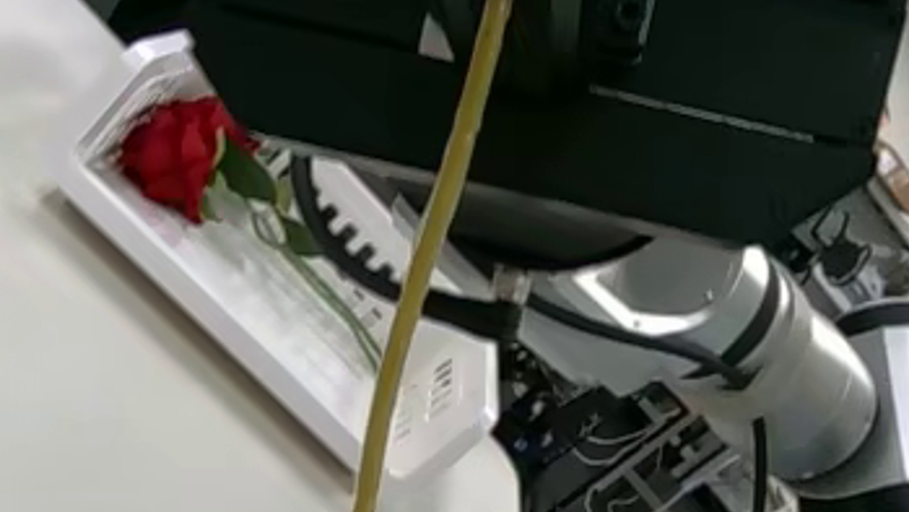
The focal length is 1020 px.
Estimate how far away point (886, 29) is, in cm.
16.1
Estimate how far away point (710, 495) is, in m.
5.227
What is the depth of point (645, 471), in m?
4.714
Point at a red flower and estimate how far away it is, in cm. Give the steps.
Pixel: (177, 157)
Edges: (143, 119), (214, 172)
Span in the image = sqrt((214 - 143)^2 + (172 - 119)^2) = 89 px
True span: about 6.4 cm
Depth = focal length * true span / span in the image = 1020 * 6.4 / 89 = 73.3 cm
